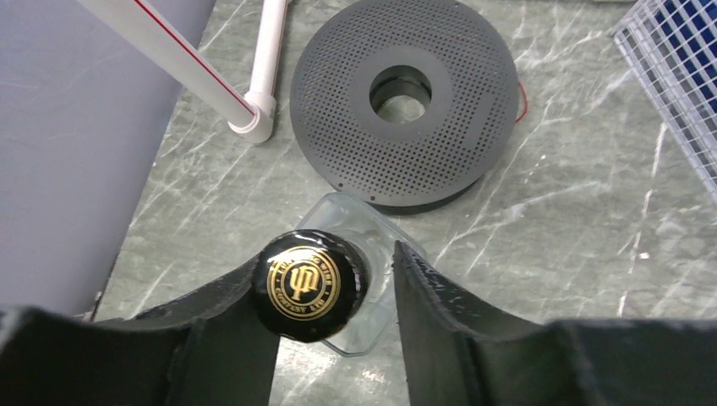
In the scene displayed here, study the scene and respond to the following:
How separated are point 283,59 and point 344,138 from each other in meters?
0.155

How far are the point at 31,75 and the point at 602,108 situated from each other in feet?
1.664

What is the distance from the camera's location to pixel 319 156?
0.319m

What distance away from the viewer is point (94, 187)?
14.41 inches

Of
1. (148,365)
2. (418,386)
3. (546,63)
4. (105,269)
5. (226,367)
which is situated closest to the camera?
(148,365)

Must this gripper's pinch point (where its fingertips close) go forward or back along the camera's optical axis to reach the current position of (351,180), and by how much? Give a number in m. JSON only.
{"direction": "forward", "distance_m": 0.163}

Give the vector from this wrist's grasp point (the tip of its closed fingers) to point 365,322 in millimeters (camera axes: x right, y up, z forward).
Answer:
(14, -98, 210)

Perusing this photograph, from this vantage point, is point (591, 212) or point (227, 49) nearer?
point (591, 212)

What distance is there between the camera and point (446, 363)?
6.7 cm

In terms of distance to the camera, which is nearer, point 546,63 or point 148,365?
point 148,365

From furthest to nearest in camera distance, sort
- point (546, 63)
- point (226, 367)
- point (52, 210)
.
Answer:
point (546, 63)
point (52, 210)
point (226, 367)

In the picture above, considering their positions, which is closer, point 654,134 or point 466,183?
point 466,183

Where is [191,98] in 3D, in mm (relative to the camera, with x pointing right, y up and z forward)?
(-192, 123, 419)

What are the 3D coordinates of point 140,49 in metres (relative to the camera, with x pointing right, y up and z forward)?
(-0.128, 0.092, 0.214)

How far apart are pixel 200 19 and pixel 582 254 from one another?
0.497 m

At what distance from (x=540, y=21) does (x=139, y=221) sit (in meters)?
0.486

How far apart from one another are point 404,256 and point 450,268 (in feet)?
0.817

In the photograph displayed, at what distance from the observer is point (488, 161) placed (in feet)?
0.984

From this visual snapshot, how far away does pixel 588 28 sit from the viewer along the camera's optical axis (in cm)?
37.4

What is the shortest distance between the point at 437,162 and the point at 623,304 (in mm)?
220

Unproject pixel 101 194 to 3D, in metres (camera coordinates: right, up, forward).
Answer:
(-0.268, 0.011, 0.377)

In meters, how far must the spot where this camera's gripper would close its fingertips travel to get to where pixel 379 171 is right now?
0.170

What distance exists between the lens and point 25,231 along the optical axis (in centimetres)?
31.3

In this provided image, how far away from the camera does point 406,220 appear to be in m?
0.369

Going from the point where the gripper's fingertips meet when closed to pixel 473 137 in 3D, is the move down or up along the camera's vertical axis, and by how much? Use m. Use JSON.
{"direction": "up", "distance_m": 0.074}

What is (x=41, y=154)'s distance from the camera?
30.7cm

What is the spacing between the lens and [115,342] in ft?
0.142
